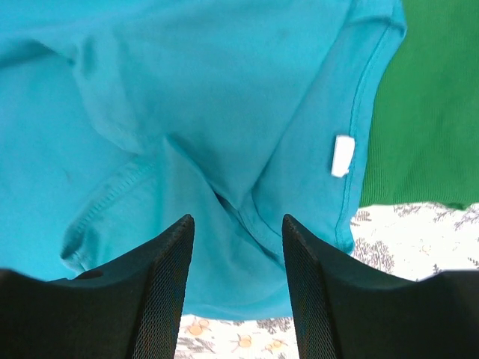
- Does the small white label appear to the right of the jaws?
- yes
- Toward which side of the picture must the teal cloth seen at x=150, y=112 be pushed to come into line with the gripper?
- right
